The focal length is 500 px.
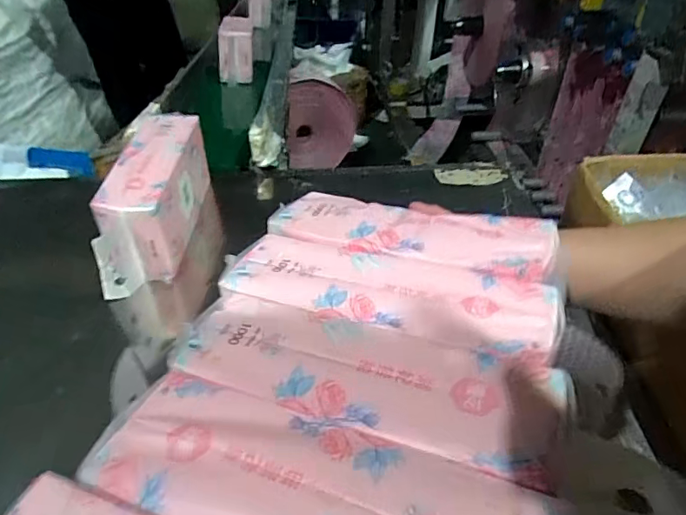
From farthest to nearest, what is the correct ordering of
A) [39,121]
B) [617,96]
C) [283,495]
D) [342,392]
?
1. [39,121]
2. [617,96]
3. [342,392]
4. [283,495]

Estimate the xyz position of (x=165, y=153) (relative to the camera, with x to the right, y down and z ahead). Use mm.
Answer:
(-246, -144, 680)

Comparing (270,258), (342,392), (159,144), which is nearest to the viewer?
(342,392)

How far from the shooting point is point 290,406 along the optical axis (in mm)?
306

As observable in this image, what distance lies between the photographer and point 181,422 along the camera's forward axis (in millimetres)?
301

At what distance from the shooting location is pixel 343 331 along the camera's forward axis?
1.150ft

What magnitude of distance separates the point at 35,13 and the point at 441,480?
235.8cm

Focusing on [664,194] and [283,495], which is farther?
[664,194]

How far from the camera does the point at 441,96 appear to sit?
230.4cm

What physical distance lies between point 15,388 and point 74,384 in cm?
6.1

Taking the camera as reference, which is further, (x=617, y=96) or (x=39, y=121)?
(x=39, y=121)

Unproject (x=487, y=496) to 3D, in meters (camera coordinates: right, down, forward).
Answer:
(0.071, 0.119, 0.255)

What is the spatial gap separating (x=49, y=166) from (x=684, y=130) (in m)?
1.639

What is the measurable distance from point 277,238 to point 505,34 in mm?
1564

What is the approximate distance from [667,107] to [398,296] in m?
0.919

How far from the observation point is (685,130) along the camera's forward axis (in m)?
1.073

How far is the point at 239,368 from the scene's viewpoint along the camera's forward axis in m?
0.331

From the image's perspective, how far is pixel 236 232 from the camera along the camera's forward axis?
95.7cm

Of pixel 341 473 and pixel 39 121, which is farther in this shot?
pixel 39 121

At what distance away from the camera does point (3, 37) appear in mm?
1918

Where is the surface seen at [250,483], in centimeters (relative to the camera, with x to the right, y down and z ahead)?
(-4.9, 12.0, 26.3)

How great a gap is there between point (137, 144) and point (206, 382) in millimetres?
496

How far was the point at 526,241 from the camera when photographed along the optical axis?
0.417 metres
